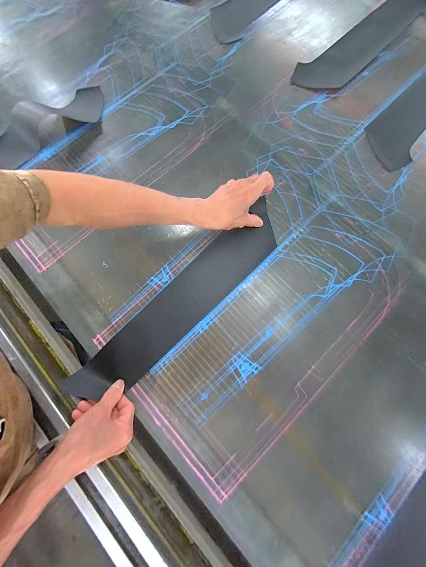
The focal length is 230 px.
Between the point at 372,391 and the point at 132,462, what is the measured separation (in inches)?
16.01

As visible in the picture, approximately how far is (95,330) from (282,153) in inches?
19.98

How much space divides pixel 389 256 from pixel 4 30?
1.061 meters

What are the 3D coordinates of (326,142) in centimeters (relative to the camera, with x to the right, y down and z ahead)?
(24.1, -30.2, 46.4)

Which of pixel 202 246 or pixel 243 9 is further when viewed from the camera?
pixel 243 9

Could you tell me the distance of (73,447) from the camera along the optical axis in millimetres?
310

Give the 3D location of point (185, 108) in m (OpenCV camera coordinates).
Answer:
(-0.061, -0.394, 0.493)

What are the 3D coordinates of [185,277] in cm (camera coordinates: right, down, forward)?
(-5.1, -1.5, 43.7)

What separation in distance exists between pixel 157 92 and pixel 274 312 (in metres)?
0.552

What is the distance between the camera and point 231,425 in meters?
0.394

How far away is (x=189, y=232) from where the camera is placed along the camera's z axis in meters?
0.448

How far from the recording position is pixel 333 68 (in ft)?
1.580

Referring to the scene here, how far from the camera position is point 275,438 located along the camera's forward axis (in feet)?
1.262

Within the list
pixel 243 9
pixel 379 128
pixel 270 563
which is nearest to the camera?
pixel 270 563

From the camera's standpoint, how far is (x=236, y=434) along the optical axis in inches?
15.35

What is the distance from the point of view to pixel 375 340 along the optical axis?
405 mm

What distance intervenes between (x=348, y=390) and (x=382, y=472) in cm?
11.6

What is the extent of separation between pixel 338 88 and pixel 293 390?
0.634 m

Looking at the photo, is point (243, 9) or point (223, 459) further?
point (243, 9)

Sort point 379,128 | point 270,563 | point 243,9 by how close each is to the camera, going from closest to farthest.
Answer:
1. point 270,563
2. point 379,128
3. point 243,9

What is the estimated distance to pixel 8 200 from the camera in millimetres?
238

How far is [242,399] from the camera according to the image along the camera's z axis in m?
0.399

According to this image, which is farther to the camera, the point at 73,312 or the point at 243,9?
the point at 243,9
